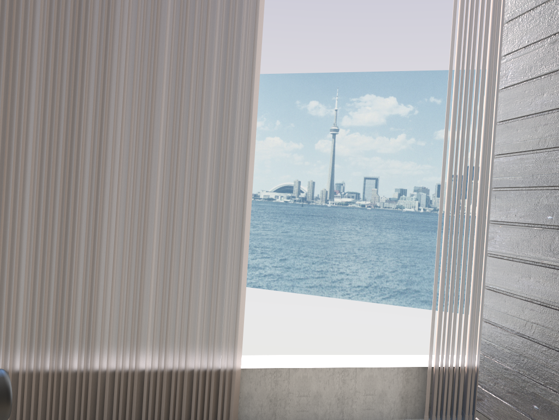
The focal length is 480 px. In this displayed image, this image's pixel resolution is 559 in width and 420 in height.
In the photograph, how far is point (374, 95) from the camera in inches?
1216

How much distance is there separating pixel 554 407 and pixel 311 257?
30.7 meters

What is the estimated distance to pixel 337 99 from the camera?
104 feet

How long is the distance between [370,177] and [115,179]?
29710 millimetres

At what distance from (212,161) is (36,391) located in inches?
46.8

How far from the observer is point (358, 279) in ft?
102

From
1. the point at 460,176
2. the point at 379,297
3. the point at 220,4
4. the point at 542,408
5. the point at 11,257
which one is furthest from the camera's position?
the point at 379,297

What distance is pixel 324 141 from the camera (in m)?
31.9

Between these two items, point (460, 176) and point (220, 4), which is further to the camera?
point (460, 176)

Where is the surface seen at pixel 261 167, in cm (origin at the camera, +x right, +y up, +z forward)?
(-122, 294, 3322)

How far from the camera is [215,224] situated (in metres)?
2.11

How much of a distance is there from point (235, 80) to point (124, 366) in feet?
4.29

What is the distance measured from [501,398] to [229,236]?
122 cm

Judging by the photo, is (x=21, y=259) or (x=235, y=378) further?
(x=235, y=378)

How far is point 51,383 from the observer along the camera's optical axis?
6.51ft

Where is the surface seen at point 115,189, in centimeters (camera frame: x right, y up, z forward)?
(-69, 9, 203)

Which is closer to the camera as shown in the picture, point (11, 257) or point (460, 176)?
point (11, 257)

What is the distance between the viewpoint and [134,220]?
204cm

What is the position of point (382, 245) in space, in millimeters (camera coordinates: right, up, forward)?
(6526, -2268, 30701)

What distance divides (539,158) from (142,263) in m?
1.57

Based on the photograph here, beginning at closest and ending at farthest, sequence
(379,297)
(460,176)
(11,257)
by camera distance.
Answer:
1. (11,257)
2. (460,176)
3. (379,297)

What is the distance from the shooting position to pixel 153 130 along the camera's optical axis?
2.04 m

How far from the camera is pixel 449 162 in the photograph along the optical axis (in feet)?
7.73
